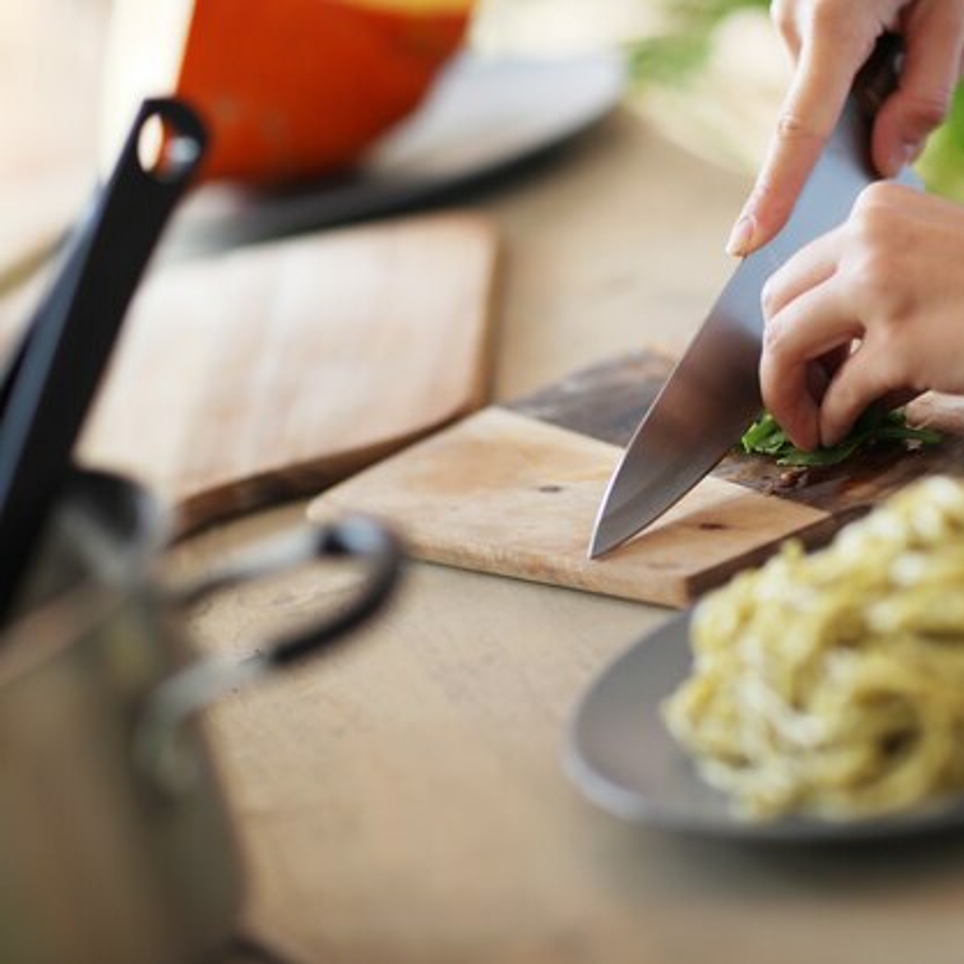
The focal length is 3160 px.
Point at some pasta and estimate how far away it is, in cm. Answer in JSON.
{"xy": [937, 653], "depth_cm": 99.5}
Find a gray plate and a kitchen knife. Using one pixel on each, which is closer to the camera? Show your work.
Gray plate: pixel (683, 801), depth ≈ 102.3 cm
Kitchen knife: pixel (736, 336), depth ≈ 133.4 cm
Depths: 102.3 < 133.4
Closer to the camera: gray plate
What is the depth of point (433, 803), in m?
1.10
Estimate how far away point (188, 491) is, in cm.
146.2
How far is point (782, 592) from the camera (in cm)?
103.3
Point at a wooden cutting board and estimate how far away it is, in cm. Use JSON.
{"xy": [710, 532], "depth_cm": 126.0}
